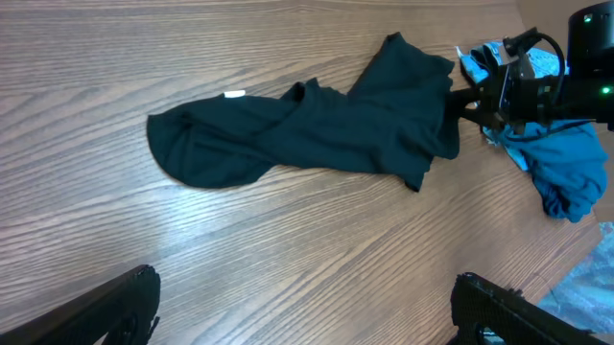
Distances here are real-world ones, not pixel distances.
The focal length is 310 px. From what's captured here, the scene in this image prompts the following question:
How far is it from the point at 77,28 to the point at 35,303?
286 mm

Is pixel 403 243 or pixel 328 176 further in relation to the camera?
pixel 403 243

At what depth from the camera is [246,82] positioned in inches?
16.48

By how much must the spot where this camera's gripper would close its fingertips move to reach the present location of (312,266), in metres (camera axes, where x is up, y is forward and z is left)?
(-0.091, 0.319, -0.007)

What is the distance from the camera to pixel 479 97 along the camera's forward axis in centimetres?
47.2

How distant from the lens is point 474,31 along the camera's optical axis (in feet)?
2.24

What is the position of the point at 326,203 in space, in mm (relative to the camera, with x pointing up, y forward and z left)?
(-43, 440, -26)

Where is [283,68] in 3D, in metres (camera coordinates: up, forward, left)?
(0.151, 0.448, 0.035)

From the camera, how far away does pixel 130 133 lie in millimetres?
345

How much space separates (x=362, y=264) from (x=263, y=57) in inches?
12.89

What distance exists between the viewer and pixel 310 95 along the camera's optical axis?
0.43 meters

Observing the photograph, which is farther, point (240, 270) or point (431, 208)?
point (431, 208)

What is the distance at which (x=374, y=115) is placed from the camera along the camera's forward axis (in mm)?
471

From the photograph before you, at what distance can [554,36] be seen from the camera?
0.75 m

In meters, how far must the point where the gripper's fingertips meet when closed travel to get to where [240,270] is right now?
0.30

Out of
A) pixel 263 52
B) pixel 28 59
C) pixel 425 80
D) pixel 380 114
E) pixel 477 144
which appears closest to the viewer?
pixel 28 59

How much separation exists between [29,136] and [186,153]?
0.15m

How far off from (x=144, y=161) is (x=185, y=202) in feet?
0.21

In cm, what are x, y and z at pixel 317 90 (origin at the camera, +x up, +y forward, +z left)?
(11.8, 44.4, -1.3)

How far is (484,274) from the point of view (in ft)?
1.84

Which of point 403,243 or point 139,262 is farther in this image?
point 403,243

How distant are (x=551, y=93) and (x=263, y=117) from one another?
0.36 m

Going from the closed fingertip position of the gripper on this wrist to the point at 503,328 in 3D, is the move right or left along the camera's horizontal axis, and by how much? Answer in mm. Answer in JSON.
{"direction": "right", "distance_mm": 47}

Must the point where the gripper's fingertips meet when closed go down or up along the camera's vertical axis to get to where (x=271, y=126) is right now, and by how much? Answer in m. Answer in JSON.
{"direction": "up", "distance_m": 0.094}

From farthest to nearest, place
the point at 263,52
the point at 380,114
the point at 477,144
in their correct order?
the point at 477,144 > the point at 380,114 > the point at 263,52

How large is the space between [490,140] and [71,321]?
0.72 metres

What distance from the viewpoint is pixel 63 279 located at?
0.976 feet
